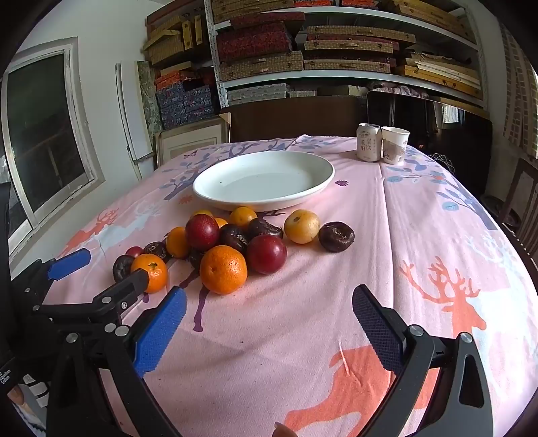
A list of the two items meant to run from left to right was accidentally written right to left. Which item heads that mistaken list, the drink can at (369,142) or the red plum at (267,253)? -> the drink can
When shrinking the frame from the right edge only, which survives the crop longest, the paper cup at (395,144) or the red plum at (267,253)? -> the red plum
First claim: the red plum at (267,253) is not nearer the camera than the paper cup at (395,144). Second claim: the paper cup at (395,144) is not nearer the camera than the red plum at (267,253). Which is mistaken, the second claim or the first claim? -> the first claim
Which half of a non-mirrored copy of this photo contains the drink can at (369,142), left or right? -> right
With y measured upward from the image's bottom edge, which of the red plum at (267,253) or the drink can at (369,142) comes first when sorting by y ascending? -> the red plum
